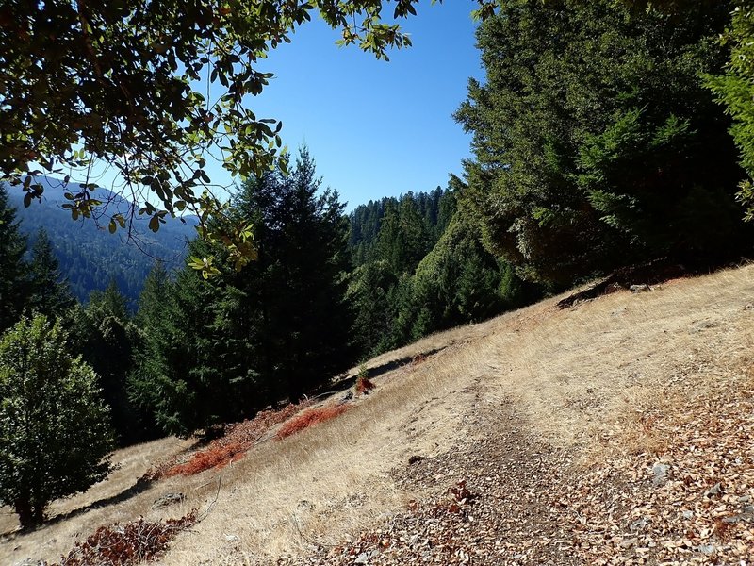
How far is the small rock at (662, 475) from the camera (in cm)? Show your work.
Opposite edges: (661, 463), (661, 485)
Physical size ≈ 24.5 cm
Apparent size = 485 - 463 = 22 px
Focal length ≈ 430 px
Distance = focal length × physical size / apparent size = 430 × 24.5 / 22 = 478.9 cm
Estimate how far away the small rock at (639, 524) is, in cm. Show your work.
Opposite edges: (629, 527), (649, 520)
Physical size ≈ 20.5 cm
Apparent size = √((649 - 629)² + (527 - 520)²) = 21 px
Distance = focal length × physical size / apparent size = 430 × 20.5 / 21 = 419.8 cm
